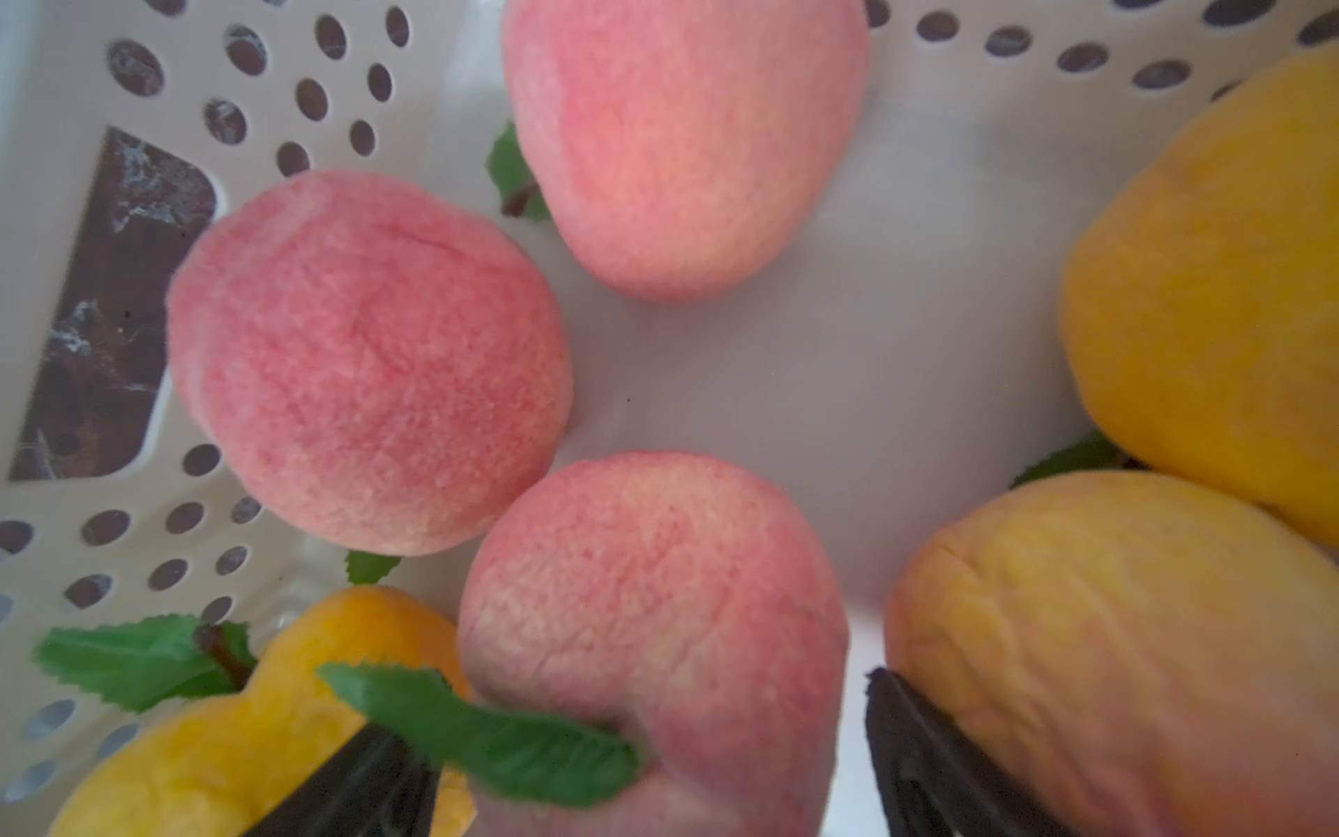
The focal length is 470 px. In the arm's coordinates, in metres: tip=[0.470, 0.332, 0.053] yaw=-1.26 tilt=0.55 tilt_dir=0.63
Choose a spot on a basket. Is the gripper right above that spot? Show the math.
Basket: at (872, 376)
Going straight down, the gripper lands at: (656, 690)
Offset right in the picture ~ 0.050 m
Offset up in the picture ~ 0.064 m
Picture right, in the arm's axes = (cos(yaw), sin(yaw)) = (cos(-1.26), sin(-1.26)) = (0.306, -0.952)
Picture up, in the arm's axes = (-sin(yaw), cos(yaw)) = (0.952, 0.306)
Move = offset right * picture right + offset up * picture up = 0.050 * (0.306, -0.952) + 0.064 * (0.952, 0.306) = (0.076, -0.028) m
Goal = tip + move = (0.470, 0.332) + (0.076, -0.028) = (0.546, 0.304) m
Distance to move = sqrt(0.076**2 + (-0.028)**2) = 0.081 m
Lined up (within 0.02 m)? 0.081 >= 0.02, so no
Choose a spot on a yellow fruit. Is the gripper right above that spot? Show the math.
Yellow fruit: at (1201, 277)
Going straight down, the gripper lands at: (656, 690)
Offset right in the picture ~ 0.082 m
Offset up in the picture ~ 0.069 m
Picture right, in the arm's axes = (cos(yaw), sin(yaw)) = (cos(-1.26), sin(-1.26)) = (0.306, -0.952)
Picture up, in the arm's axes = (-sin(yaw), cos(yaw)) = (0.952, 0.306)
Move = offset right * picture right + offset up * picture up = 0.082 * (0.306, -0.952) + 0.069 * (0.952, 0.306) = (0.091, -0.057) m
Goal = tip + move = (0.470, 0.332) + (0.091, -0.057) = (0.561, 0.275) m
Distance to move = sqrt(0.091**2 + (-0.057)**2) = 0.107 m
Lined up (within 0.02 m)? 0.107 >= 0.02, so no
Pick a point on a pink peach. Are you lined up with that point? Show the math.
Pink peach: at (685, 106)
Going straight down, the gripper lands at: (656, 690)
Offset right in the picture ~ 0.010 m
Offset up in the picture ~ 0.096 m
Picture right, in the arm's axes = (cos(yaw), sin(yaw)) = (cos(-1.26), sin(-1.26)) = (0.306, -0.952)
Picture up, in the arm's axes = (-sin(yaw), cos(yaw)) = (0.952, 0.306)
Move = offset right * picture right + offset up * picture up = 0.010 * (0.306, -0.952) + 0.096 * (0.952, 0.306) = (0.094, 0.020) m
Goal = tip + move = (0.470, 0.332) + (0.094, 0.020) = (0.564, 0.352) m
Distance to move = sqrt(0.094**2 + 0.020**2) = 0.096 m
Lined up (within 0.02 m)? 0.096 >= 0.02, so no
